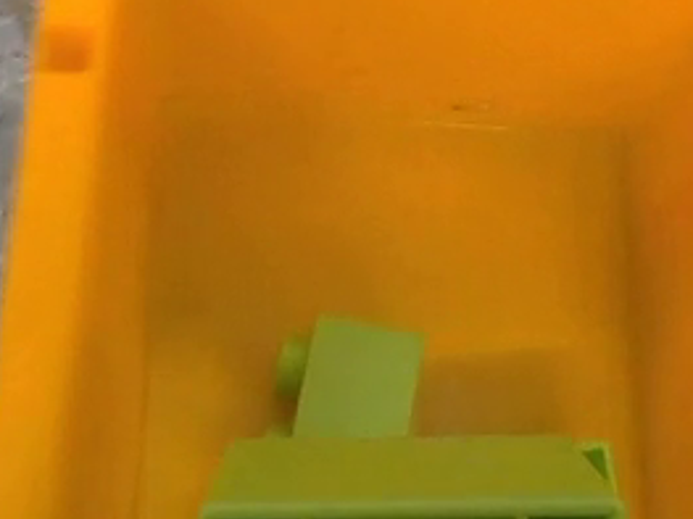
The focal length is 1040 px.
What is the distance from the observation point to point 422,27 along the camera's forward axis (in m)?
0.173

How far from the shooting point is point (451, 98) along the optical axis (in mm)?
199

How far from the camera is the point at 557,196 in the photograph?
0.217 meters

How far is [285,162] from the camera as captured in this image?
21.2cm

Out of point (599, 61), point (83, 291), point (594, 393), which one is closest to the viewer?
point (83, 291)

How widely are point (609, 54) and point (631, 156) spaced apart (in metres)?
0.037

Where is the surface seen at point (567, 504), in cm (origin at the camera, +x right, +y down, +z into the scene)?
(1.6, 1.8, 7.6)

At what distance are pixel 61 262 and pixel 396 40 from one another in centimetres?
7.5

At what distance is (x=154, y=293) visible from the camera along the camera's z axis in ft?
0.669

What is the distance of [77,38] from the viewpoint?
13.7 centimetres

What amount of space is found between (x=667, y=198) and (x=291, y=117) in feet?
0.246

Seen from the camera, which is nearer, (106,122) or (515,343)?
(106,122)

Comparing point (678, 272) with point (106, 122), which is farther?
point (678, 272)

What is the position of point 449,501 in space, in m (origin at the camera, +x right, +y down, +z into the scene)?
(0.008, 0.018, 0.077)

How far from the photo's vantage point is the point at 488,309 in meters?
0.211

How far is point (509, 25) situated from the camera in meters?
0.172

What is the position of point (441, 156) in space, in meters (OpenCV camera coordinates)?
(0.020, -0.022, 0.215)

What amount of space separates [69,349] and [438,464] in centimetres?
5.9

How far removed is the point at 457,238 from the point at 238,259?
4.5 cm

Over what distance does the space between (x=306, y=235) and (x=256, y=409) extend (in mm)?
36

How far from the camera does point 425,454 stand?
0.292 feet

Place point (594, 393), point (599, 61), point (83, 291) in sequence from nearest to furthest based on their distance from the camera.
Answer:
point (83, 291)
point (599, 61)
point (594, 393)

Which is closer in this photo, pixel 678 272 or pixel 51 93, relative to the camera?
pixel 51 93
